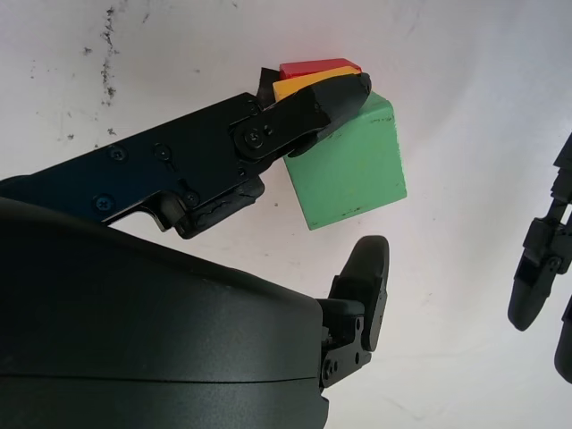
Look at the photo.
Depth reading at the spot at pixel (271,45)? Answer in inches. Roughly is fine. Format: JSON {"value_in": 10}
From the camera's point of view, which is nearer: the spot at pixel (431,56) or the spot at pixel (445,296)? Format: JSON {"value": "spot at pixel (431,56)"}
How far from the camera would you say the spot at pixel (424,273) is? Answer in inches. Roughly is fine. Format: JSON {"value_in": 15}
Tell me how far into the scene the spot at pixel (182,80) sits, measured from the camera. Answer in inches. Roughly is fine. Format: JSON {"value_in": 10}
